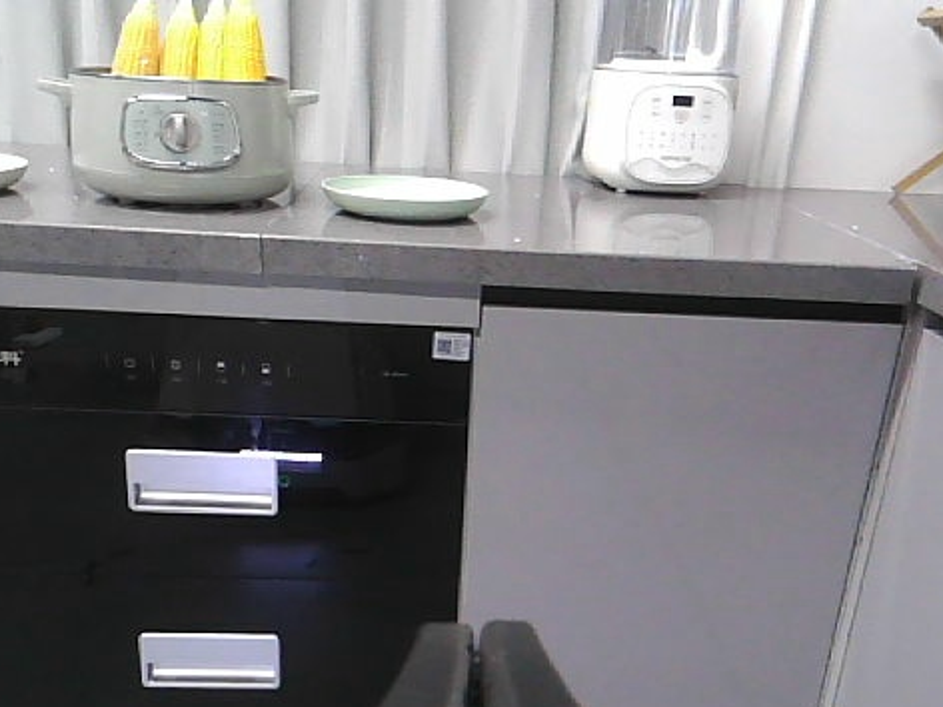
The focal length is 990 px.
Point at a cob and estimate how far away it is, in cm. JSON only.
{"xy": [140, 34], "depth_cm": 115.7}
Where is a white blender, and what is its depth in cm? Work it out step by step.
Pixel: (664, 80)
Opposite edges: (590, 87), (733, 100)
Apparent span = √((733 − 590)² + (100 − 87)²) = 144 px
Real span ≈ 20.4 cm
Distance = focal length × real span / apparent span = 990 × 20.4 / 144 = 140.2 cm
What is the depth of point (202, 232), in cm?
100.7
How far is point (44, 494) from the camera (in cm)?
111.4
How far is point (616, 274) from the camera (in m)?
1.033
